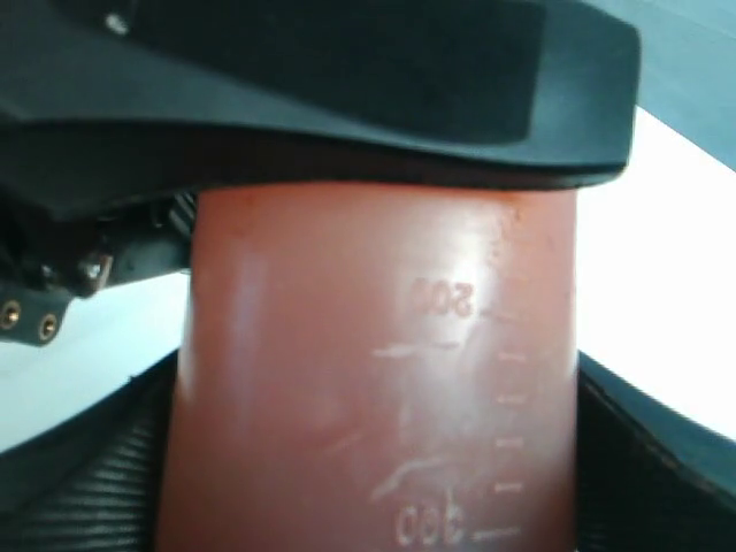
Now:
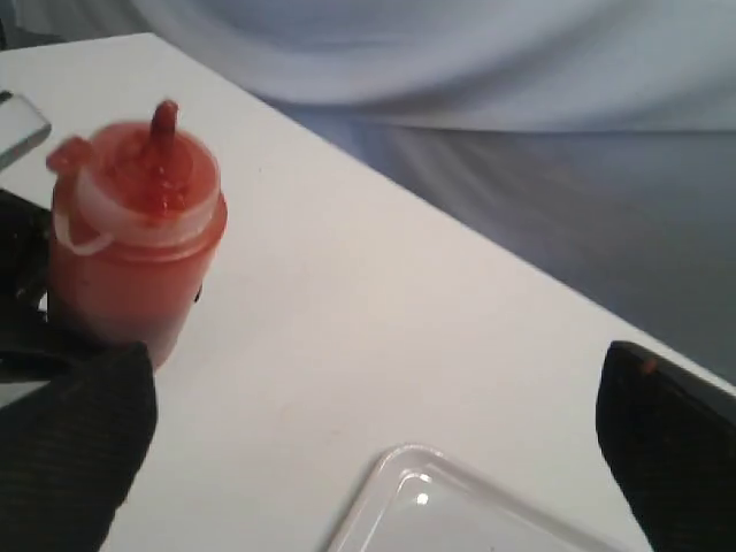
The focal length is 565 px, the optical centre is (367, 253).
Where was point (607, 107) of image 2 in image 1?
out of view
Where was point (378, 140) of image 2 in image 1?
out of view
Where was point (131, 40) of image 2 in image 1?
out of view
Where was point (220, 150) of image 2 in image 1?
out of view
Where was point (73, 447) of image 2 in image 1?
on the gripper
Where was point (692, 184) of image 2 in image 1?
out of view
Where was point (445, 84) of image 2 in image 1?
out of view
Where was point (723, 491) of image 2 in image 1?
on the gripper
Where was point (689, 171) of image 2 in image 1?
out of view
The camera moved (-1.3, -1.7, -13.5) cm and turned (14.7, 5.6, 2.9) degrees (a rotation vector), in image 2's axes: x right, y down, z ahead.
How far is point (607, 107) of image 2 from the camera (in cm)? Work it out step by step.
In image 1: out of view, so can't triangulate
Estimated depth ≈ 101.1 cm
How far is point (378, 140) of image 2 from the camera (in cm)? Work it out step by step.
In image 1: out of view, so can't triangulate
Estimated depth ≈ 133.4 cm
